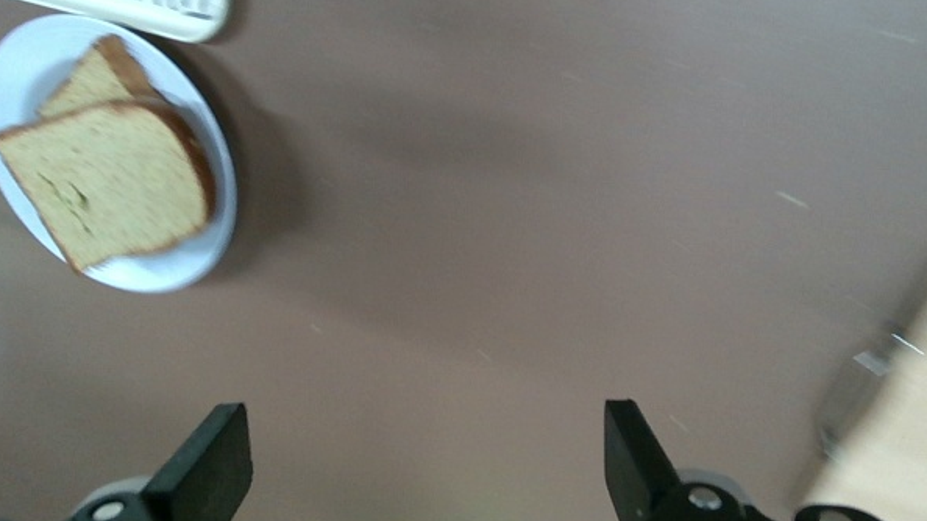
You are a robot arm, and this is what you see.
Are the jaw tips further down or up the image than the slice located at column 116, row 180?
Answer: Down
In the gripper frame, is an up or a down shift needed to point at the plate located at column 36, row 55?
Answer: Up
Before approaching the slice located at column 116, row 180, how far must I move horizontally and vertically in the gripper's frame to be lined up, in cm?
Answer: 22.6 centimeters to the left and 3.9 centimeters up
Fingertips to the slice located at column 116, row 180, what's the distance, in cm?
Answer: Roughly 34.1 centimeters
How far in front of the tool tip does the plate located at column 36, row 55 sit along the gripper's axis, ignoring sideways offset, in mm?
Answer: Roughly 296 millimeters
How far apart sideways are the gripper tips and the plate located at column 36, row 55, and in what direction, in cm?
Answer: 30.5 centimeters to the left
